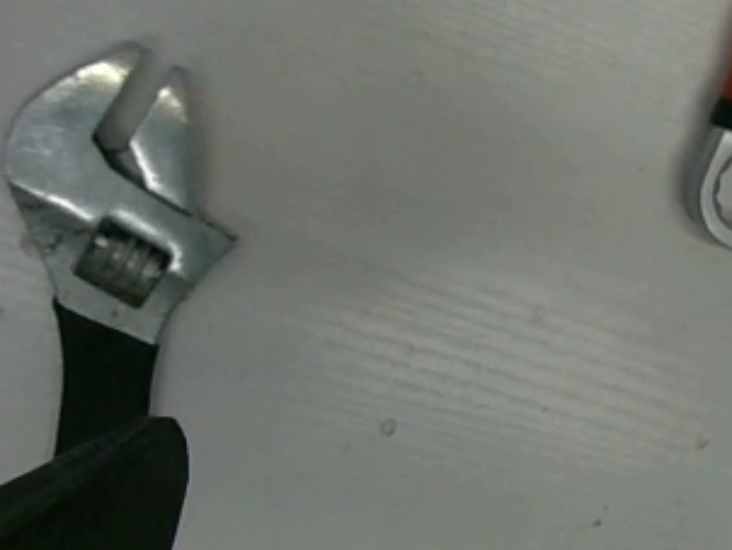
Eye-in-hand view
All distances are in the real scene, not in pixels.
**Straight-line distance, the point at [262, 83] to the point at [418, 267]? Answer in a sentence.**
The direct distance between the point at [262, 83] and the point at [418, 267] works out to 54 millimetres.

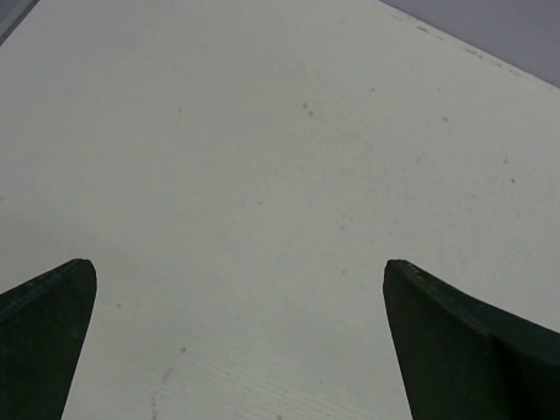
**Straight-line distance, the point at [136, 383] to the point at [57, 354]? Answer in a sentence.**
The direct distance between the point at [136, 383] and the point at [57, 354] works out to 245 millimetres.

